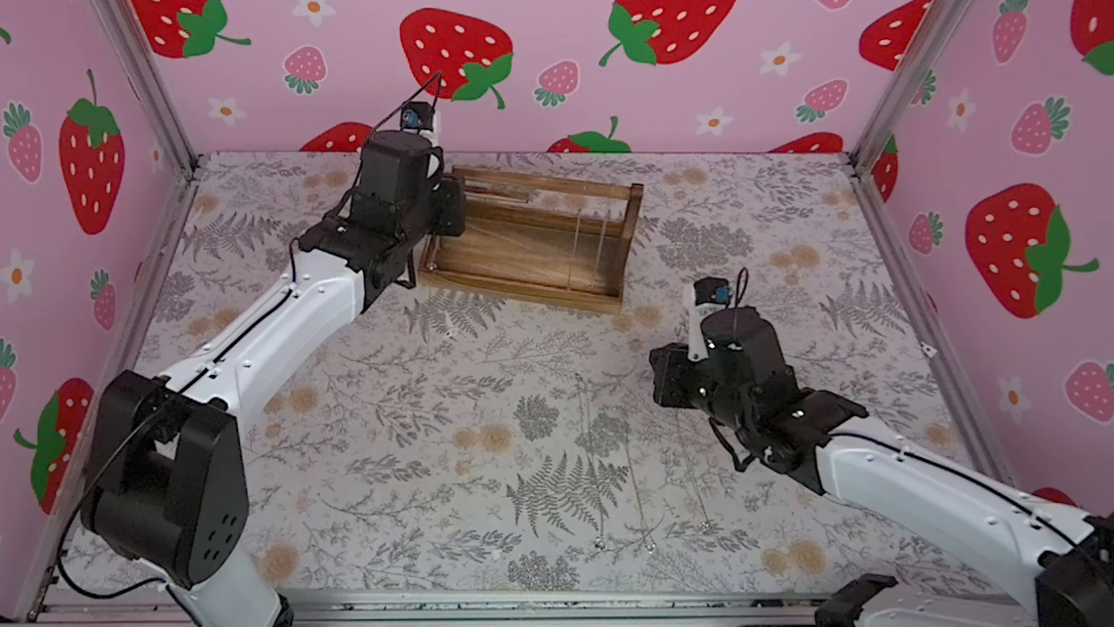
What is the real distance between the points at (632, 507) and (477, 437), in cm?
20.8
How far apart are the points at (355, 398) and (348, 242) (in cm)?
39.3
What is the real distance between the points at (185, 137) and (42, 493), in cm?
60.0
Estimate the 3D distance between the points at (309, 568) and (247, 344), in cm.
43.5
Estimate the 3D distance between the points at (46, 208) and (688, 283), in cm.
90.8
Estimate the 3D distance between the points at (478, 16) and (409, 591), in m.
0.775
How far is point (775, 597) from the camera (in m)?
0.815
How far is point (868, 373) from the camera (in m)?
0.984
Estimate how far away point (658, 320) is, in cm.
103.8
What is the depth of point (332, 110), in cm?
120.4
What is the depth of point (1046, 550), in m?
0.450
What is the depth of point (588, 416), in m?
0.937
